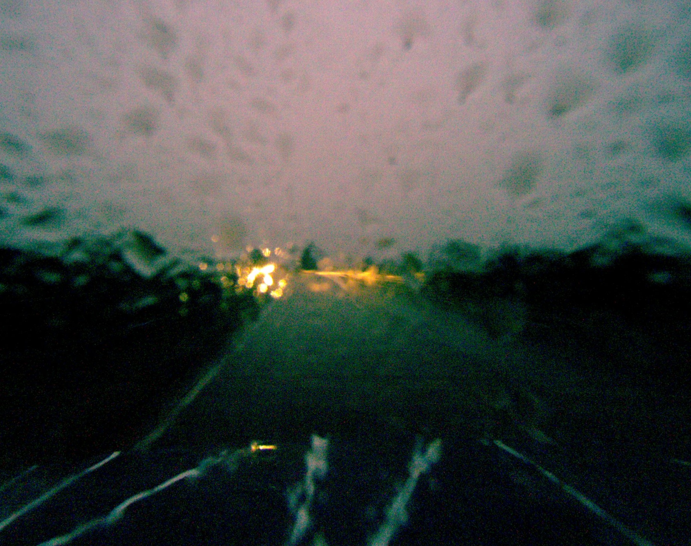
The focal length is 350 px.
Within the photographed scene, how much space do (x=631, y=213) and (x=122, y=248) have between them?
71.7 meters

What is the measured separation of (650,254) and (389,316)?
29995mm

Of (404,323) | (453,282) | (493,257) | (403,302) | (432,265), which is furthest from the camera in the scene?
(493,257)

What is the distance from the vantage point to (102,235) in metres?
58.6

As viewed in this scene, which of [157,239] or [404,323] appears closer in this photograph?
[404,323]

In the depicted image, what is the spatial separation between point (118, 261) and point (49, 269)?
152 ft

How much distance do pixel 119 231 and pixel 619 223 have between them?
67.8m

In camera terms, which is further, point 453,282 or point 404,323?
point 453,282

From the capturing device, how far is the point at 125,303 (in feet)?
21.8

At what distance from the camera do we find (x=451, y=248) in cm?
6199

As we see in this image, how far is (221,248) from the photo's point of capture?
31.4 ft

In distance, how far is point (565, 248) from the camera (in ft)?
188

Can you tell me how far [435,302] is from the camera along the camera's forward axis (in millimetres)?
13967

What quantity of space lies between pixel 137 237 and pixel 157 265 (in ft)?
20.0

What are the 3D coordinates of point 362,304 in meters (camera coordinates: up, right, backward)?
(-1.29, 0.62, -14.20)

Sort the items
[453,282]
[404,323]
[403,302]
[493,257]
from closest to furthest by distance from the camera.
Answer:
[404,323], [403,302], [453,282], [493,257]

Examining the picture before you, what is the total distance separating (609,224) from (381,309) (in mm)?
27655

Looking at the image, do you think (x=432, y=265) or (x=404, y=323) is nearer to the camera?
(x=404, y=323)

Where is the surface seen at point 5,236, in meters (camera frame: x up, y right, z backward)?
(2.13, -19.88, -18.71)

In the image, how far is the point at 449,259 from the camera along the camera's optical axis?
60.5 metres

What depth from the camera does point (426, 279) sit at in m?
21.6

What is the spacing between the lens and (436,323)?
9372mm

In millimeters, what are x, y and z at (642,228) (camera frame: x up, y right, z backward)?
(3518, 22999, -28604)
